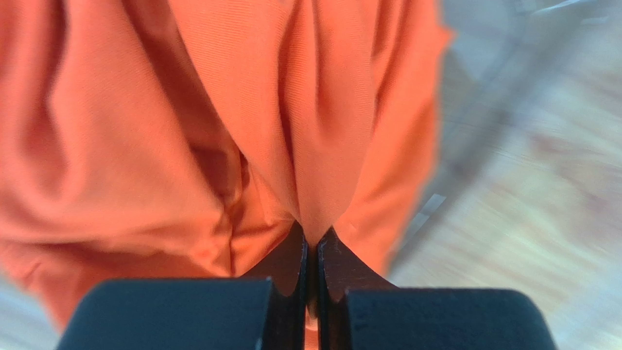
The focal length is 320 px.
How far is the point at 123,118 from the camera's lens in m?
0.13

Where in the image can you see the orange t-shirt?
[218, 131]

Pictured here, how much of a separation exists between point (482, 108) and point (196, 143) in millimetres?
164

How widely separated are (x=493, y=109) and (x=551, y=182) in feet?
0.21

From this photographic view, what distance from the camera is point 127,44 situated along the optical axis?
0.427 ft

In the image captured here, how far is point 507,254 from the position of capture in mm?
217

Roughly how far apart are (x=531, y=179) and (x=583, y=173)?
0.03 meters

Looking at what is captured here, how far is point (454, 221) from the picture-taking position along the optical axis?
20.9cm

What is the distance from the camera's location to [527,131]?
0.19m

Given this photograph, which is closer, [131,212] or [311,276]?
[311,276]

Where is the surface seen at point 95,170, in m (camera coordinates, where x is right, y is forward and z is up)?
(-0.095, 0.135, 0.003)

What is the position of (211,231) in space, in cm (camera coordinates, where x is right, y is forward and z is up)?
(-5.6, 17.1, -2.9)

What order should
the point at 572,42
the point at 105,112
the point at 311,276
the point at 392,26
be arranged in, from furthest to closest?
1. the point at 572,42
2. the point at 392,26
3. the point at 105,112
4. the point at 311,276

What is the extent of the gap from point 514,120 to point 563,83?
3.3 cm

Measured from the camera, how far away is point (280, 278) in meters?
0.07

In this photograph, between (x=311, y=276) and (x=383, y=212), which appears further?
(x=383, y=212)

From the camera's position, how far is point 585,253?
21.6 centimetres

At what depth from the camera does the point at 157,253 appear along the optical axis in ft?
0.55
